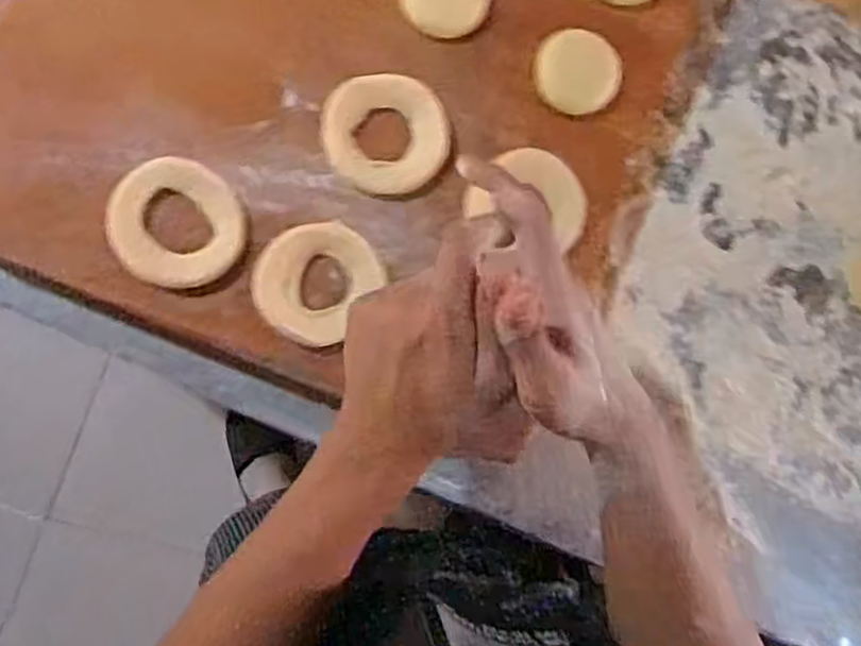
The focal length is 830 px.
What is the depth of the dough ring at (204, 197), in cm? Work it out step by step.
Edges: (104, 222), (247, 222)
Physical span ≈ 9.3 cm
Span in the image = 247 - 104 = 143 px
Depth = focal length · physical span / span in the image = 830 · 9.3 / 143 = 54.0 cm
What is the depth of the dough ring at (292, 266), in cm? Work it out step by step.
Edges: (353, 230), (276, 330)
Physical span ≈ 8.3 cm
Span in the image = √((353 - 276)² + (330 - 230)²) = 126 px
Depth = focal length · physical span / span in the image = 830 · 8.3 / 126 = 54.7 cm
